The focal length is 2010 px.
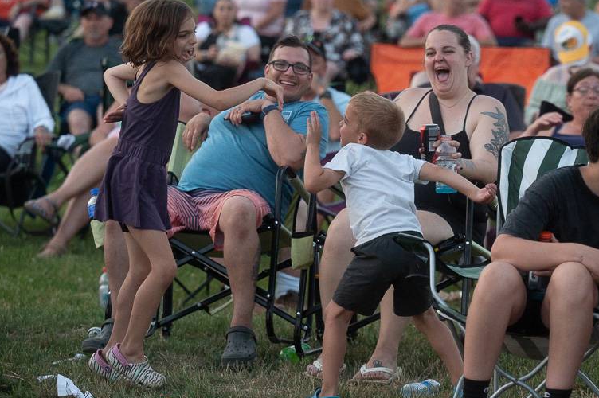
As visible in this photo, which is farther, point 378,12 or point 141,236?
point 378,12

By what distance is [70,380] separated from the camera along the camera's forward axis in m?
7.51

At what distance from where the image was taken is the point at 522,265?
6340 mm

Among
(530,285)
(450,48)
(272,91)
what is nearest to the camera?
(530,285)

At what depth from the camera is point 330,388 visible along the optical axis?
23.2ft

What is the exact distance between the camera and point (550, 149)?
808cm

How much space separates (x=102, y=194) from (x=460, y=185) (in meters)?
1.49

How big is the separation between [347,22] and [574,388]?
40.1ft

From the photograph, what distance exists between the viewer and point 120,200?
757 cm

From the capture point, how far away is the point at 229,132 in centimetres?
948

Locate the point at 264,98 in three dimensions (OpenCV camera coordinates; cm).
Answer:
(-17, -48, 959)

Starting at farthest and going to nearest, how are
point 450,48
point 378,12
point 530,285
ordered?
point 378,12, point 450,48, point 530,285

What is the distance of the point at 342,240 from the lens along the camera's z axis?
8125mm

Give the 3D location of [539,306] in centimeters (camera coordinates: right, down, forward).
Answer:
(77, 34, 643)

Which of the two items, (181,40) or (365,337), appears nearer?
(181,40)

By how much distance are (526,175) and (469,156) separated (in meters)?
0.98

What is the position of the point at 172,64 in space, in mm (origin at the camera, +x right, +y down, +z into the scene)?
(-470, -500, 7429)

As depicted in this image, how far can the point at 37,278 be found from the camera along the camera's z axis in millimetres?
11658

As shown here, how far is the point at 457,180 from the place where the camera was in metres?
7.05

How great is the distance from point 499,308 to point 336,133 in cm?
689

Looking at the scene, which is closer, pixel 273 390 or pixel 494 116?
pixel 273 390

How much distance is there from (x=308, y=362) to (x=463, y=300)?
103 cm

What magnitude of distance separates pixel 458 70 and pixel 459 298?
86.6 inches
